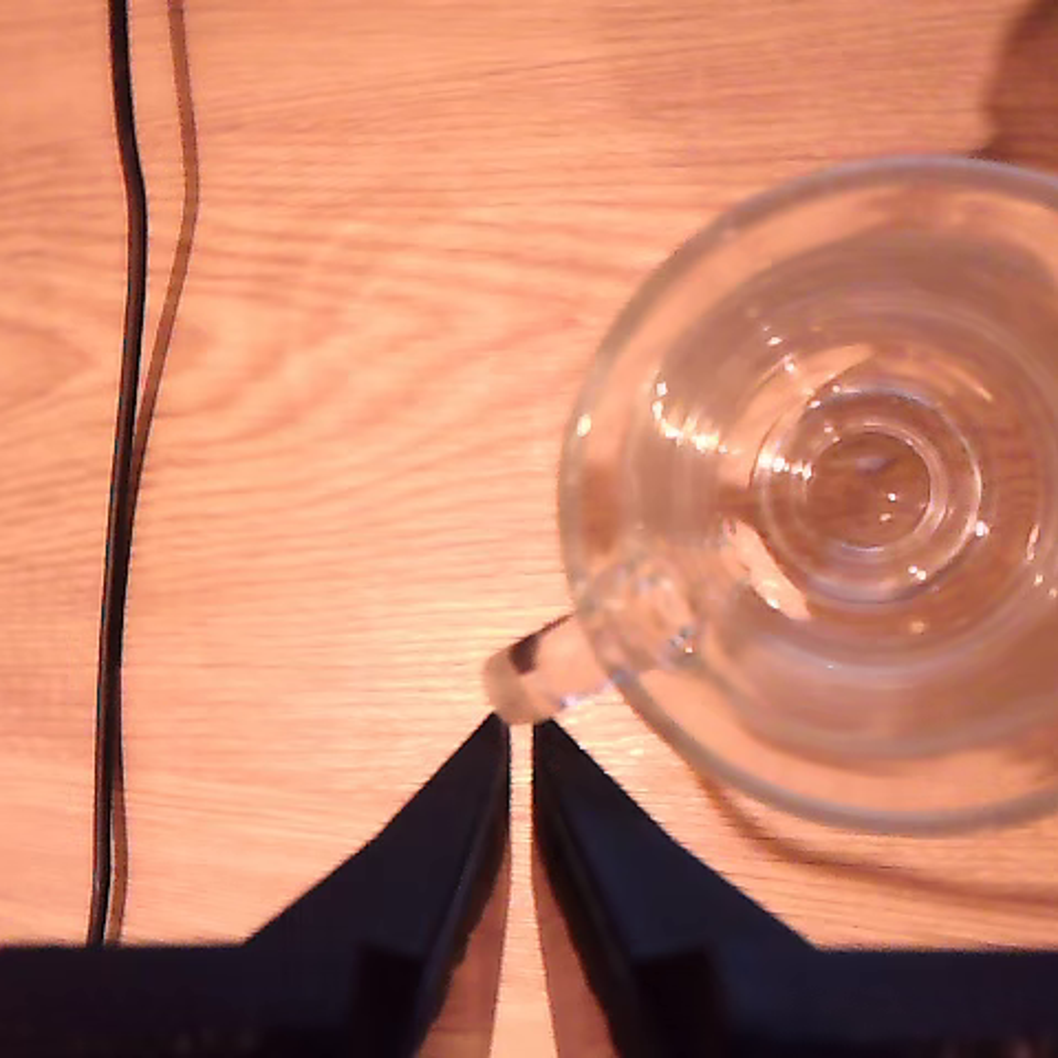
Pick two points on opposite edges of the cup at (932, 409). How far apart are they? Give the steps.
Real size: about 13.2 cm
Endpoints: (800, 814), (1012, 169)
Apparent size = sqrt((1012 - 800)^2 + (814 - 169)^2) = 679 px
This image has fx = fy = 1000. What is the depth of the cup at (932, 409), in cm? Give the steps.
Distance from the camera = focal length * real size / apparent size = 1000 * 13.2 / 679 = 19.4 cm
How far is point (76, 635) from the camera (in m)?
0.261
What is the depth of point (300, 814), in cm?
24.2
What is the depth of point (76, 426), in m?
0.258
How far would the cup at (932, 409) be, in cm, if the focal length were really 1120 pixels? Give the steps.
Distance from the camera = focal length * real size / apparent size = 1120 * 13.2 / 679 = 21.8 cm
